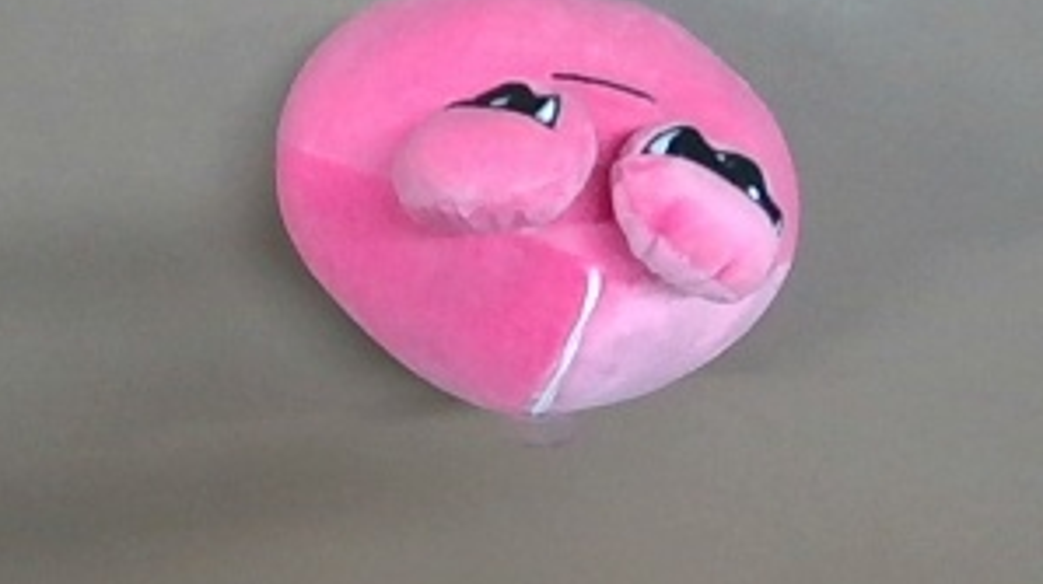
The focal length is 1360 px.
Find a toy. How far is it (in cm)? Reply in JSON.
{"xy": [526, 180], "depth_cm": 36.4}
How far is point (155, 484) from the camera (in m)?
0.597
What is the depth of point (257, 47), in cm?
54.6
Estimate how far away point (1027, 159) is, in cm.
54.8
